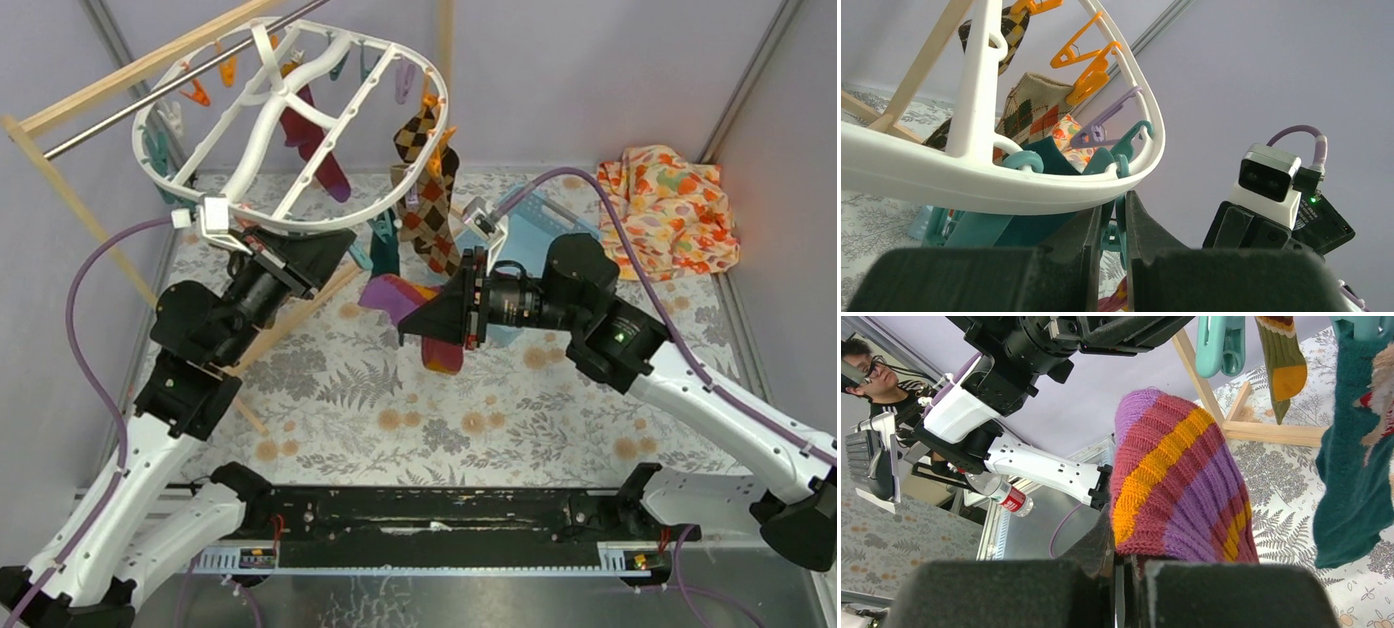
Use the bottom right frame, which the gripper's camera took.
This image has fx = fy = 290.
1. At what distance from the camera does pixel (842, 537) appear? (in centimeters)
164.9 centimeters
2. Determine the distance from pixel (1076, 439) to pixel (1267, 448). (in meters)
0.506 meters
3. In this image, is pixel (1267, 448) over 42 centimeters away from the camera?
yes
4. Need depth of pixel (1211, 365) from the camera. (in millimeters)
135 millimeters
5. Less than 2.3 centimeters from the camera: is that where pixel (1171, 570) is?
no
